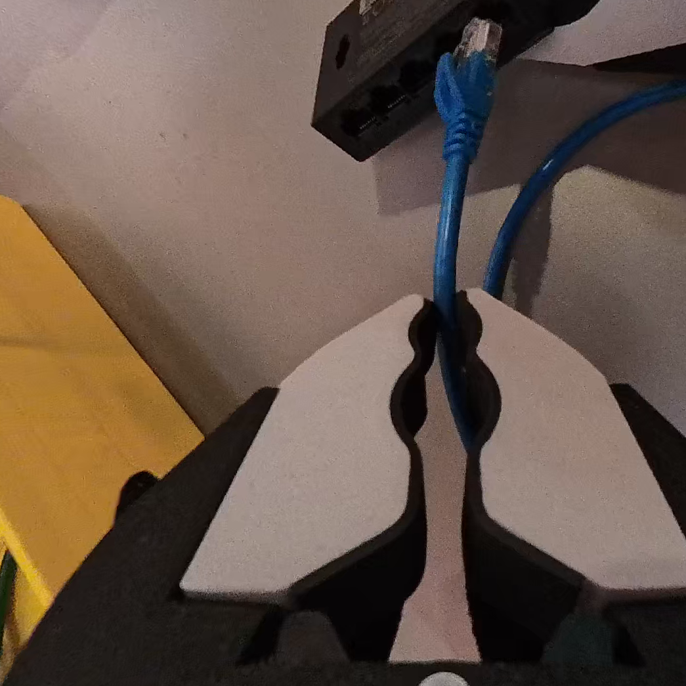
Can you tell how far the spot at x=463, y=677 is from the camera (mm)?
50
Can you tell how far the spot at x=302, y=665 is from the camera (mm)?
54
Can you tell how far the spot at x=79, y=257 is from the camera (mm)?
317
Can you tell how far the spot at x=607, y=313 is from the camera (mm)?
175
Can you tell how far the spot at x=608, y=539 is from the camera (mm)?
63
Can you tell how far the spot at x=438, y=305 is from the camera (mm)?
132
